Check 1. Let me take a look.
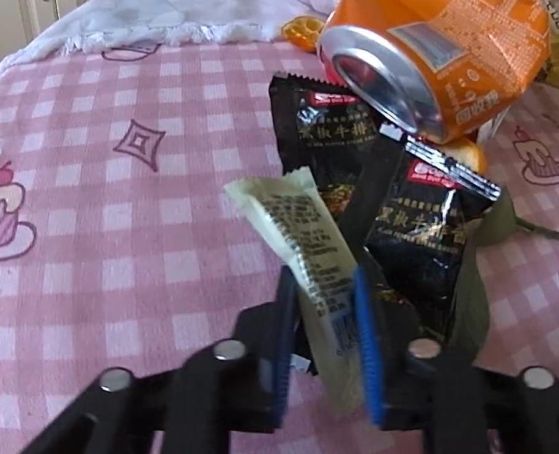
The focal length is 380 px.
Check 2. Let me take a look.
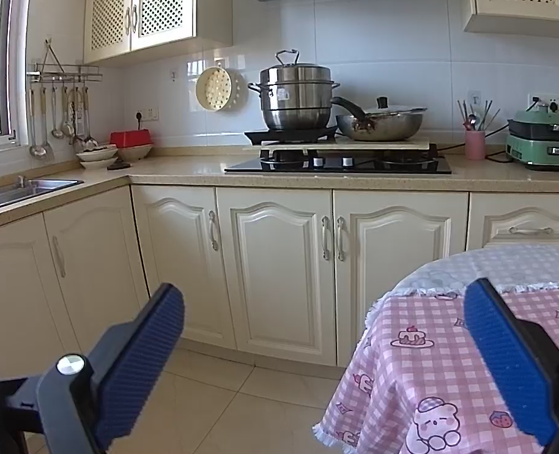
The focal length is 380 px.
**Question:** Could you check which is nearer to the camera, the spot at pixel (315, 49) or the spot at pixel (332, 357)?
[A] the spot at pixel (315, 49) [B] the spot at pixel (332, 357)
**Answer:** B

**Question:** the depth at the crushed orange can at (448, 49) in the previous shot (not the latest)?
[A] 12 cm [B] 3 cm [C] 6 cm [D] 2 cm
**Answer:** A

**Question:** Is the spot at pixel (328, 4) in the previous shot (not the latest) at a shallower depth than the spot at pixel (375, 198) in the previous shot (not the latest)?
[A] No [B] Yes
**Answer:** A

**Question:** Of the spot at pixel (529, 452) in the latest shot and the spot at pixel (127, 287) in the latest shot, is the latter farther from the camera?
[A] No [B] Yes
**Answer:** B

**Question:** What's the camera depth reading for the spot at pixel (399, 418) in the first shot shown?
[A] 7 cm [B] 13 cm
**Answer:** A

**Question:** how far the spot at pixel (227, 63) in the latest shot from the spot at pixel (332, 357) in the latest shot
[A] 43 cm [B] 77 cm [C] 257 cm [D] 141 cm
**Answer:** D

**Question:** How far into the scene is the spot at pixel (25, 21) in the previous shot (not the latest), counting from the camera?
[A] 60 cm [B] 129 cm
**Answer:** A

